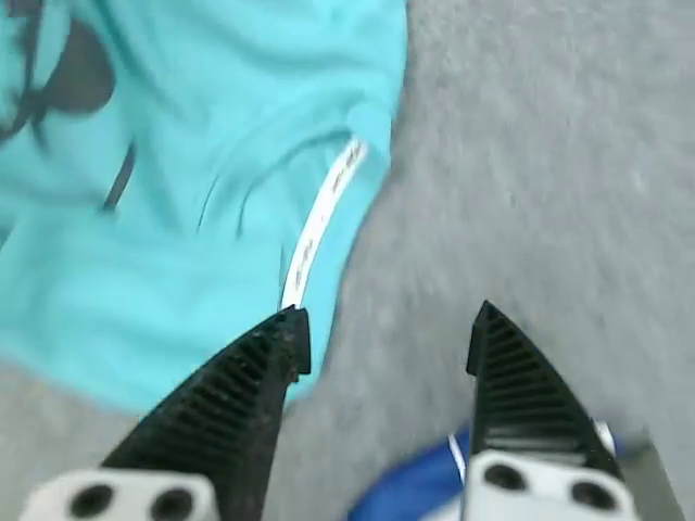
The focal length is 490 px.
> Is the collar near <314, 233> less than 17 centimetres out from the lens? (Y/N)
N
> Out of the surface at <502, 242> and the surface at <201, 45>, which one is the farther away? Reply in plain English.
Between the surface at <201, 45> and the surface at <502, 242>, the one that lies farther from the camera is the surface at <502, 242>.
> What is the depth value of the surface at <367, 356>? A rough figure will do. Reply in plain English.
The camera sees the surface at <367, 356> at a depth of 26 centimetres.
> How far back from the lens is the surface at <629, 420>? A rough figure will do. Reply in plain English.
The range from the camera to the surface at <629, 420> is 32 centimetres.
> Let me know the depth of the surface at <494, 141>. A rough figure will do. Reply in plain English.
The photo places the surface at <494, 141> at a depth of 26 centimetres.
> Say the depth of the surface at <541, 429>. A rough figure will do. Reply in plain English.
Looking through the camera, the surface at <541, 429> is about 9 centimetres away.
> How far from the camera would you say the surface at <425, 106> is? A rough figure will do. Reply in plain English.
In camera coordinates, the surface at <425, 106> has a depth of 24 centimetres.
